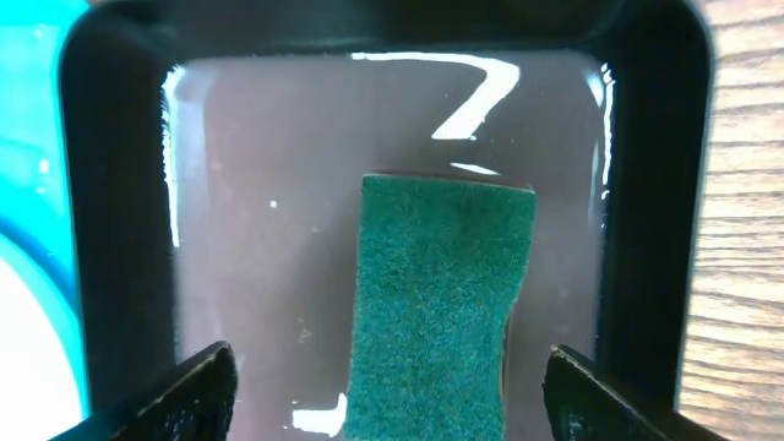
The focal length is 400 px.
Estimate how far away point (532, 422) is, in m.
0.157
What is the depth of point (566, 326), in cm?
15.1
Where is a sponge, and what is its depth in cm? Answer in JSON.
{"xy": [445, 228], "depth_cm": 12.4}
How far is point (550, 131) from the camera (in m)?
0.143
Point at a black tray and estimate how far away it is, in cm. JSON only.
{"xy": [643, 34], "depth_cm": 11.4}
